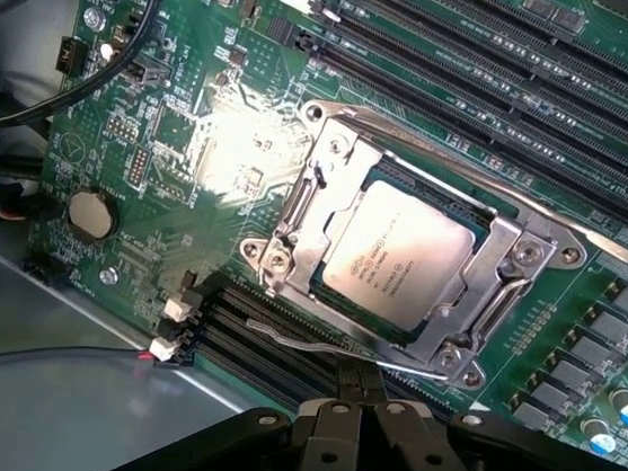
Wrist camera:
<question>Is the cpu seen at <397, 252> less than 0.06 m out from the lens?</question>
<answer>No</answer>
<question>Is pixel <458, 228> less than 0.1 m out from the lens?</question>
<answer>No</answer>
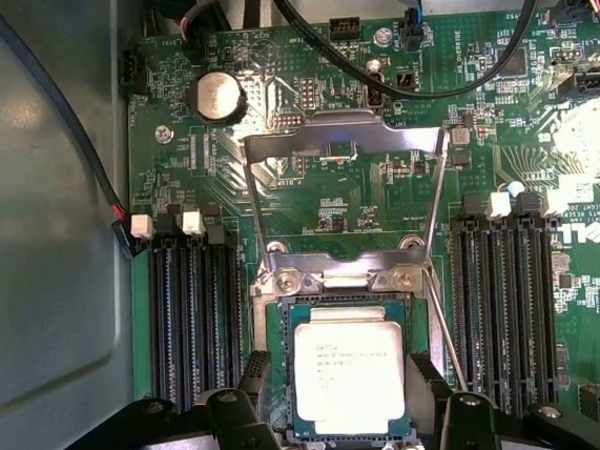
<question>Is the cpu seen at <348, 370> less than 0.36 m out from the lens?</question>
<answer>Yes</answer>
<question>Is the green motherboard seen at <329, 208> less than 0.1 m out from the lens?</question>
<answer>No</answer>
